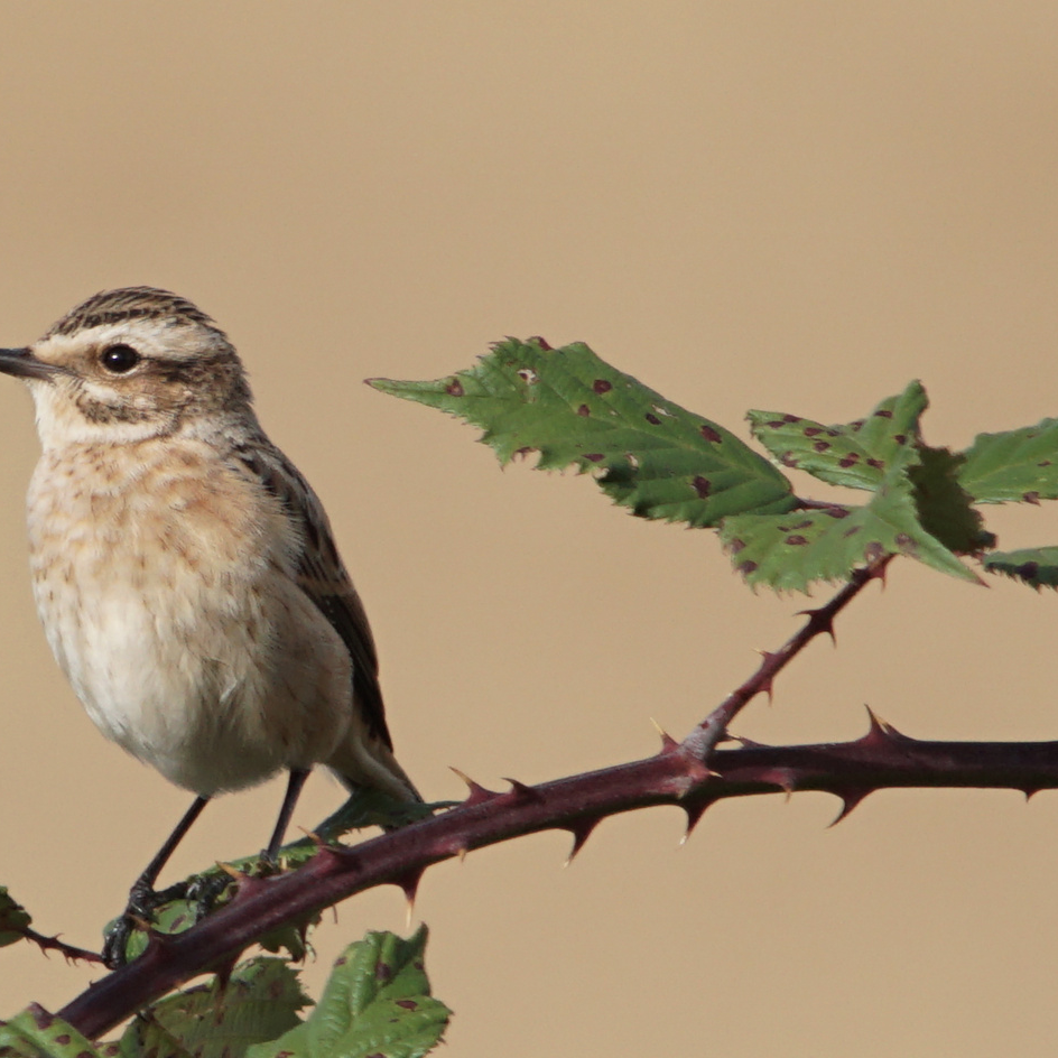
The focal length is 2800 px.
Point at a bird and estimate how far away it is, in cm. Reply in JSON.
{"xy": [192, 565], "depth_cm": 44.4}
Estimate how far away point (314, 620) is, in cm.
45.0
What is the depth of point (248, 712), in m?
0.44
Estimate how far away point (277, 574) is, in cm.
44.8
